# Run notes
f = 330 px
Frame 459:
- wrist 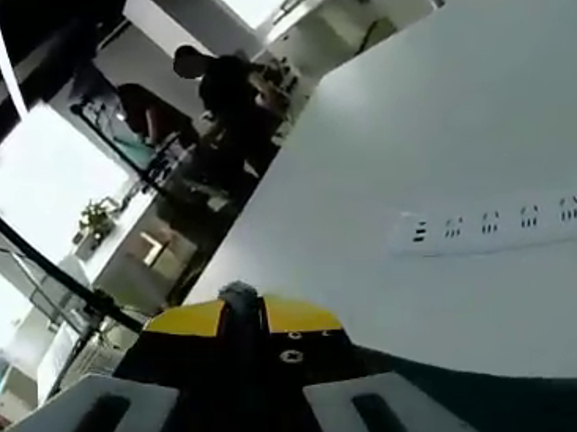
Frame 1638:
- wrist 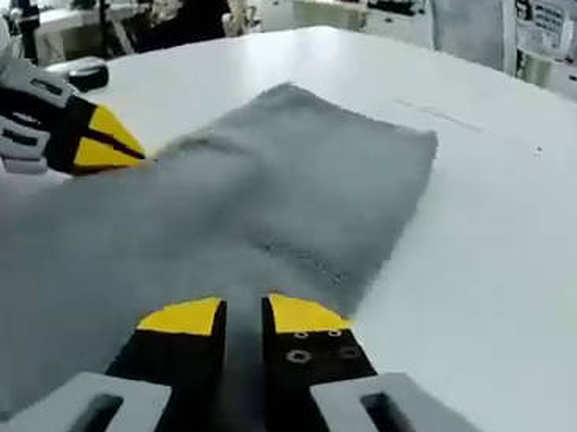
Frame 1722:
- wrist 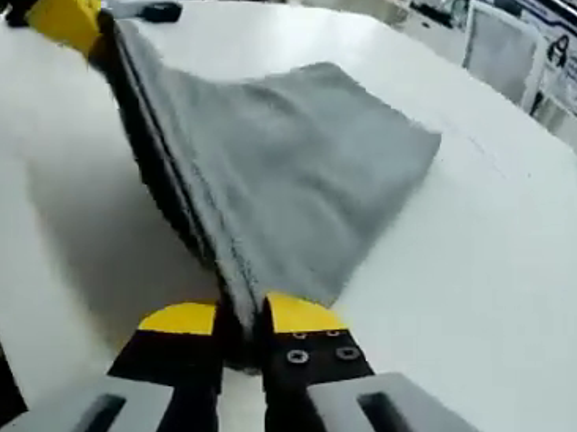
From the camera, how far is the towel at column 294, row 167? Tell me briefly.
About 0.8 feet.

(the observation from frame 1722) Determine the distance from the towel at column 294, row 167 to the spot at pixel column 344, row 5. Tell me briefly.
10.5 feet or so.

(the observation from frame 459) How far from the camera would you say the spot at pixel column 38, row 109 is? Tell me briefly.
Estimated at 10.8 feet.

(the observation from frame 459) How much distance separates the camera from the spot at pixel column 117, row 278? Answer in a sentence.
The spot at pixel column 117, row 278 sits about 6.0 feet away.

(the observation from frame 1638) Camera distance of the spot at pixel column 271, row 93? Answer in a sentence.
It's about 1.1 feet away.

